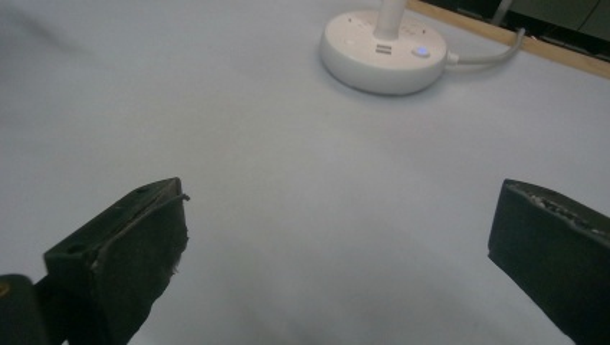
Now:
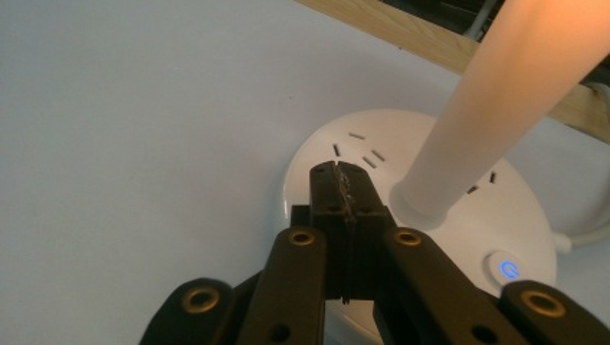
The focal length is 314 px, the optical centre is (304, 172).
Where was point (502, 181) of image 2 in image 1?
[429, 33]
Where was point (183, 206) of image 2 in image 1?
[276, 49]
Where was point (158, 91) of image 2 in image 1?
[257, 14]
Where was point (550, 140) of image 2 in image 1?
[474, 42]
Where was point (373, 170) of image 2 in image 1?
[366, 25]
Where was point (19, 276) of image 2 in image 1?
[210, 63]
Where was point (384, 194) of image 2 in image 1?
[371, 32]
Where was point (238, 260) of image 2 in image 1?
[303, 66]
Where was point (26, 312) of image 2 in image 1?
[216, 72]
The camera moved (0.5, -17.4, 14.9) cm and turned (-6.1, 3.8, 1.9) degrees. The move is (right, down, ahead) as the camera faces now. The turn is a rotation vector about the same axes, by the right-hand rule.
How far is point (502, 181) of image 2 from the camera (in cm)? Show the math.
Match in image 1: (429, 33)
Lens distortion: small
Without the rotation = (429, 33) rotated by (6.1, -3.8, -1.9) degrees = (406, -9)
Disparity in y = -9 - 181 = -190 px
Pixels from centre = -9 - 172 = -181 px
Depth = (focal length * move down - pixels from centre * move ahead) / disparity = (314 * (-17.4) - (-181) * 14.9) / (-190) = (-5463.6 - (-2696.9)) / (-190) = -2766.7 / (-190) = 14.6 cm
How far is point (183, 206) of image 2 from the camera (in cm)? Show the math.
Match in image 1: (276, 49)
Lens distortion: small
Without the rotation = (276, 49) rotated by (6.1, -3.8, -1.9) degrees = (248, 9)
Disparity in y = 9 - 206 = -197 px
Pixels from centre = 9 - 172 = -163 px
Depth = (focal length * move down - pixels from centre * move ahead) / disparity = (314 * (-17.4) - (-163) * 14.9) / (-197) = (-5463.6 - (-2428.7)) / (-197) = -3034.9 / (-197) = 15.4 cm
